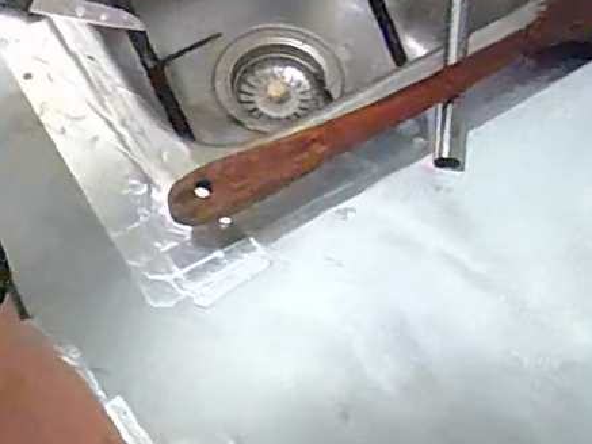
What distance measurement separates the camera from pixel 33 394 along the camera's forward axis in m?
0.347

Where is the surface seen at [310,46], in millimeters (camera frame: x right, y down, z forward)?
(13, -157, 672)

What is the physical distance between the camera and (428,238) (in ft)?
1.443

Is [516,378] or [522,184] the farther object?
[522,184]

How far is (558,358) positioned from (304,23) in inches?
15.03

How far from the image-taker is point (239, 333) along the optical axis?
1.328ft

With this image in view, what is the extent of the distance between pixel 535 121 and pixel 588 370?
0.154 meters

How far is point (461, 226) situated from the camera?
1.466ft

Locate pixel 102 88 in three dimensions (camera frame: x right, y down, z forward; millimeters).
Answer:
(-120, -83, 458)

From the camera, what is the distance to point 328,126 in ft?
1.398

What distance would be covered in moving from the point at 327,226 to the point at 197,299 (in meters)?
0.086

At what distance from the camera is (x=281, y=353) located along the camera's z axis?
0.403 metres

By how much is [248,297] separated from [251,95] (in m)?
0.292

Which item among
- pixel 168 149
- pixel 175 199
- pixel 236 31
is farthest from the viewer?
pixel 236 31

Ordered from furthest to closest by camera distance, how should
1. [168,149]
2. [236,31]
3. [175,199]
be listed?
1. [236,31]
2. [168,149]
3. [175,199]

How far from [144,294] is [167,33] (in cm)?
28.8

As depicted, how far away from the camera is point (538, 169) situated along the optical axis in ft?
1.533

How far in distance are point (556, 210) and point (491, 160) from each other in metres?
0.047

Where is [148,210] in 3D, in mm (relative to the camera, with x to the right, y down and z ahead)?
(-84, -7, 426)

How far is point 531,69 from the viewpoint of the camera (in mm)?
486

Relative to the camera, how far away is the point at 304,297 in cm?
41.6

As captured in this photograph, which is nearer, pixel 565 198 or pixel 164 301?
pixel 164 301

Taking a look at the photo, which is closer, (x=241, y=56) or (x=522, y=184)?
(x=522, y=184)
